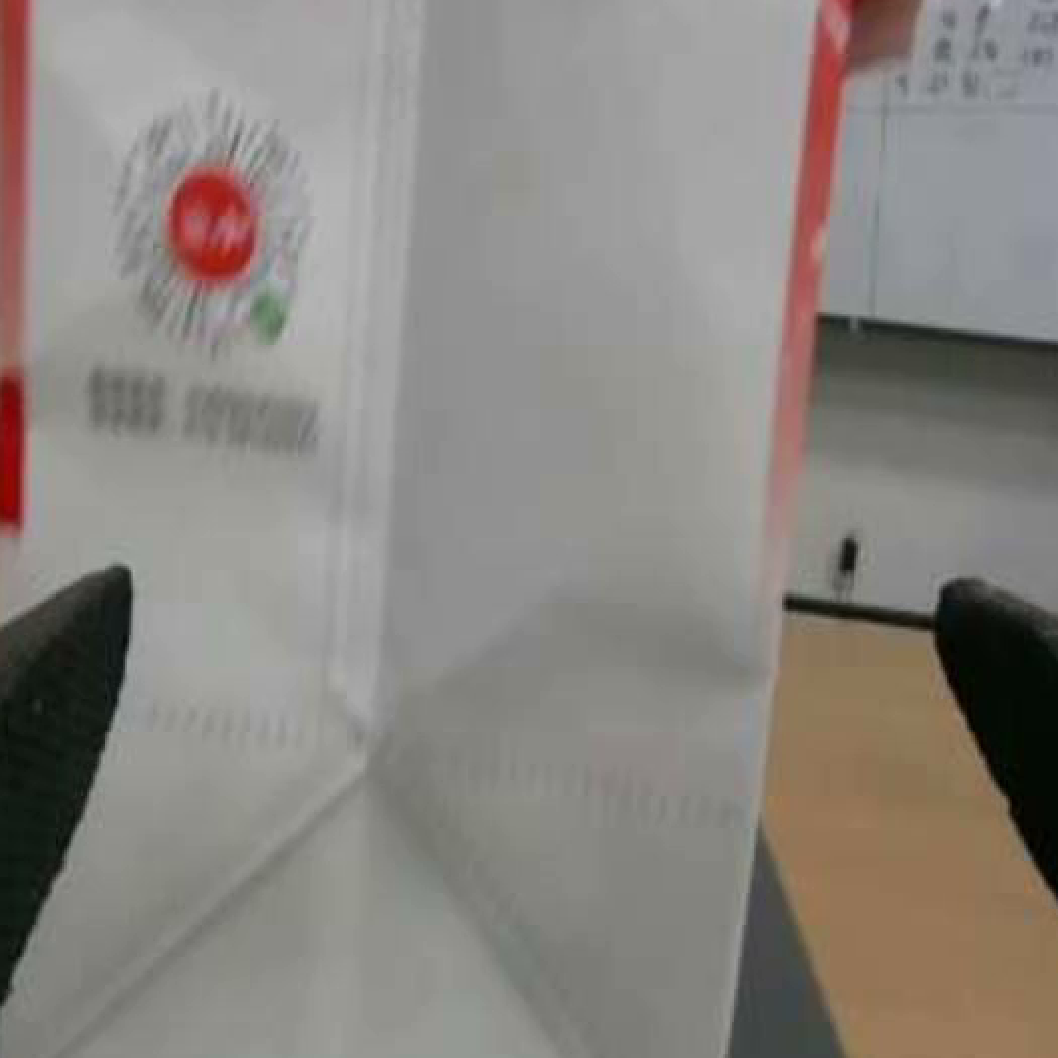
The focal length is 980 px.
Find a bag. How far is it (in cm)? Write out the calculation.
Pixel: (383, 537)
Endpoints: (30, 502), (769, 526)
Apparent size = √((769 - 30)² + (526 - 502)²) = 739 px
Actual size ≈ 17.6 cm
Depth = focal length · actual size / apparent size = 980 · 17.6 / 739 = 23.3 cm
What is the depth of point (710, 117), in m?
0.209
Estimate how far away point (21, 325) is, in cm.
23.4
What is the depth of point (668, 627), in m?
0.227
